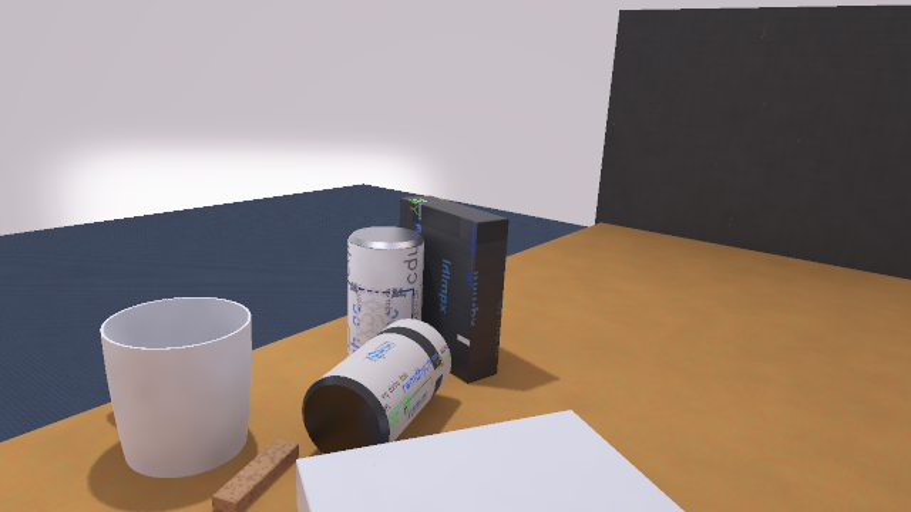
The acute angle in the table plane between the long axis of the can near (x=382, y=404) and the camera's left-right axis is 70 deg.
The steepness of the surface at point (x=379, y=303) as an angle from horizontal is 90 deg.
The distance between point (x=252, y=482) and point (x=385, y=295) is 19 cm.
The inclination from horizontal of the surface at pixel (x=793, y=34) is 90 deg.
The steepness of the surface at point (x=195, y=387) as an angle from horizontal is 88 deg.
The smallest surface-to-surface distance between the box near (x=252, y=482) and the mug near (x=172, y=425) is 2 cm.
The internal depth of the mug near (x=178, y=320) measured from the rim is 8 cm.
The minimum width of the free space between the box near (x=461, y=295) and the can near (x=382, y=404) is 3 cm.
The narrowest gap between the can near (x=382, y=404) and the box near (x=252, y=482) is 1 cm.
